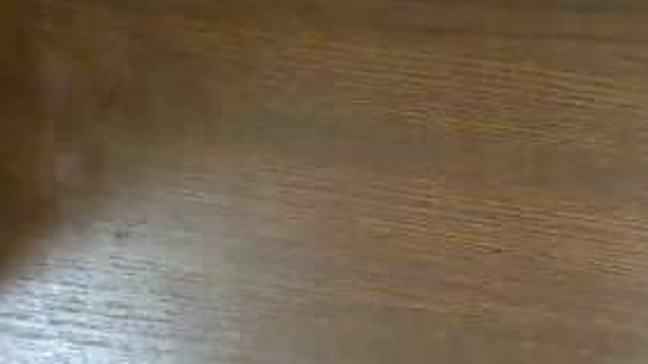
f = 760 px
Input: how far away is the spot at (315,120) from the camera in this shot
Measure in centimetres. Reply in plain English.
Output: The picture puts the spot at (315,120) at a depth of 27.9 cm.
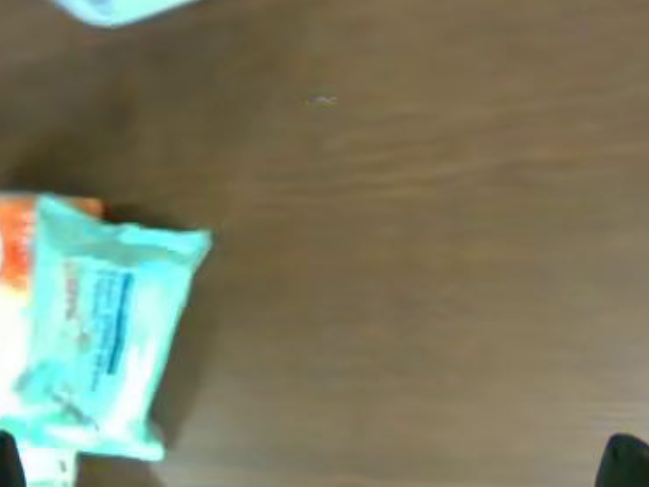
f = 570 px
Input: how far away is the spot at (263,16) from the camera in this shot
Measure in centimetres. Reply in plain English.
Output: The picture puts the spot at (263,16) at a depth of 28.5 cm.
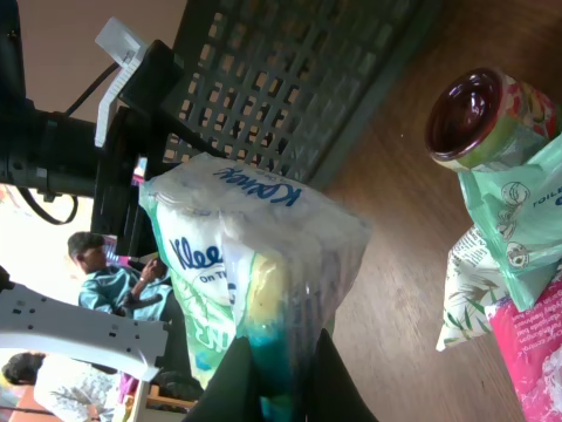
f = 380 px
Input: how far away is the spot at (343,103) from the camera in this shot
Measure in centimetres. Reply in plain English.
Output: The picture puts the spot at (343,103) at a depth of 50.9 cm.
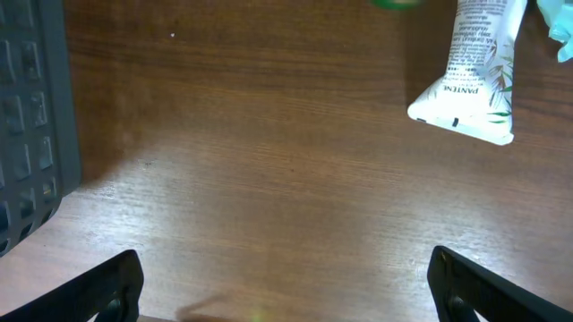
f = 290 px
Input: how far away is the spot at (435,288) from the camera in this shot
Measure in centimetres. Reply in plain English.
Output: The picture puts the spot at (435,288) at a depth of 8.8 cm.
